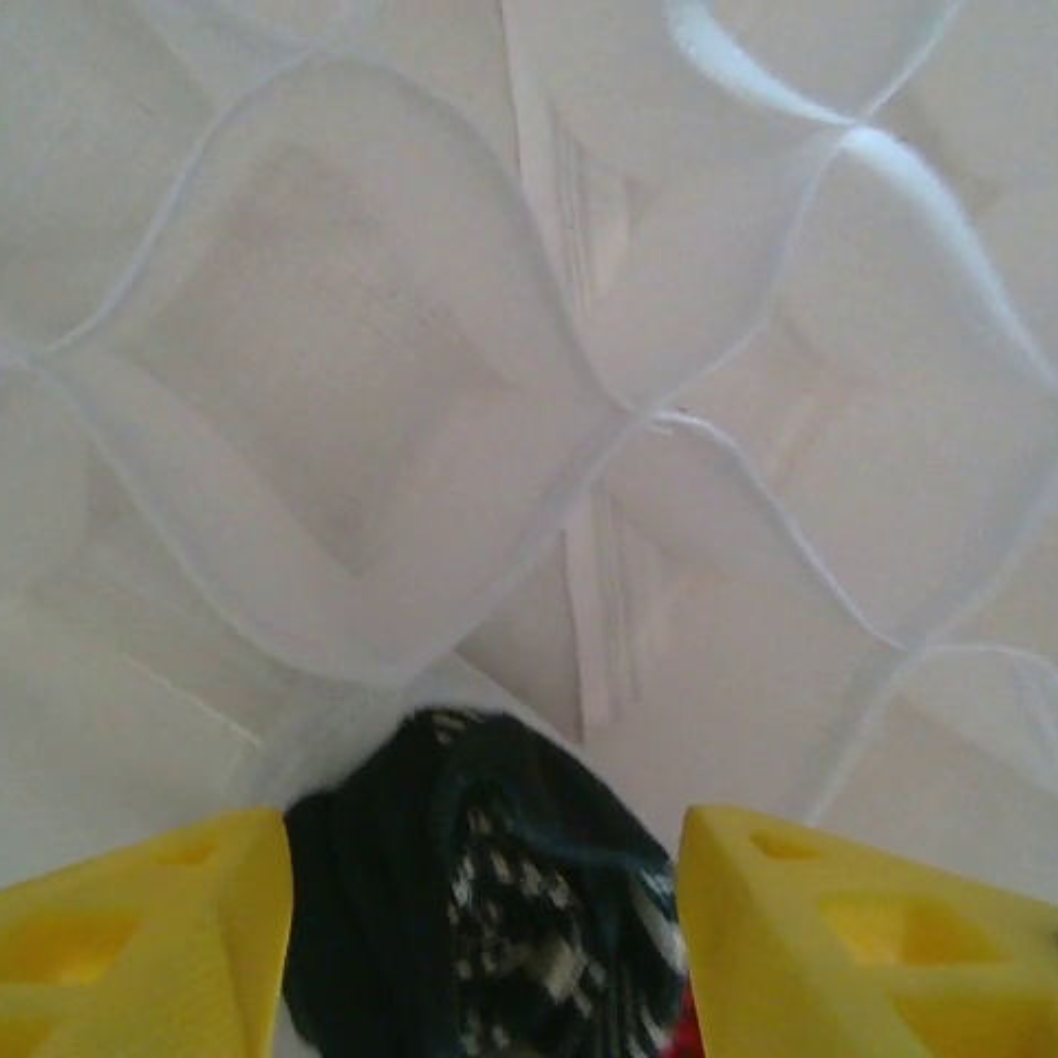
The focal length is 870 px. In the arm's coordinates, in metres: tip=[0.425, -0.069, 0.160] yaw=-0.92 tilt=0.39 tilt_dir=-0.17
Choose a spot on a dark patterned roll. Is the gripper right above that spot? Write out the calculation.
Dark patterned roll: at (501, 884)
Going straight down, the gripper lands at: (327, 566)
Gap right in the picture ≈ 0.016 m
Gap up in the picture ≈ -0.035 m
Picture right, in the arm's axes = (cos(yaw), sin(yaw)) = (cos(-0.92), sin(-0.92)) = (0.606, -0.796)
Picture up, in the arm's axes = (-sin(yaw), cos(yaw)) = (0.796, 0.606)
Move = gap right × picture right + gap up × picture up = 0.016 × (0.606, -0.796) + (-0.035) × (0.796, 0.606) = (-0.018, -0.034) m
Goal = tip + move = (0.425, -0.069) + (-0.018, -0.034) = (0.407, -0.103) m
Length of the move = √((-0.018)² + (-0.034)²) = 0.038 m
Lined up (within 0.02 m)? 0.038 ≥ 0.02, so no
